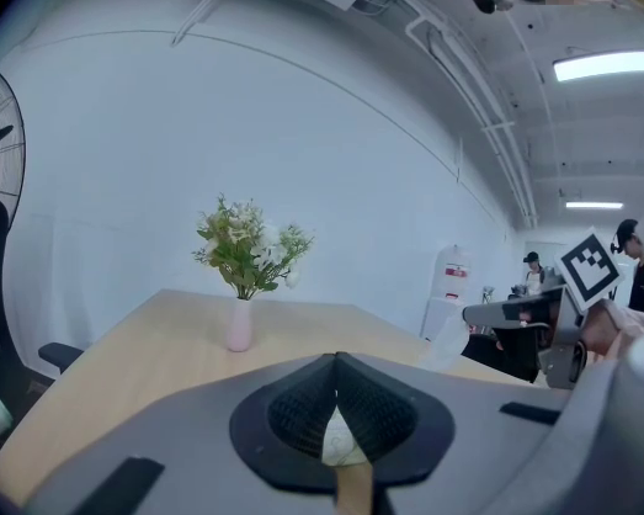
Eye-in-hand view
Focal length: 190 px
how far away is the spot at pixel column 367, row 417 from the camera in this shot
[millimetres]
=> about 69 millimetres
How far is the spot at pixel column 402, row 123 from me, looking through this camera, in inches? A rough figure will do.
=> about 49 inches
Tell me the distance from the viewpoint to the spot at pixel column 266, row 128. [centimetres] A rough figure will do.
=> about 82 centimetres
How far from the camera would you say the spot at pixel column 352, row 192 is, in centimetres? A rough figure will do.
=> about 106 centimetres
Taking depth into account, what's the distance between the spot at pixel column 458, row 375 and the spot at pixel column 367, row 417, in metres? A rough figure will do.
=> about 0.51 metres
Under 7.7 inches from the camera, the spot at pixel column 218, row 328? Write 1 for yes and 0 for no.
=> 0
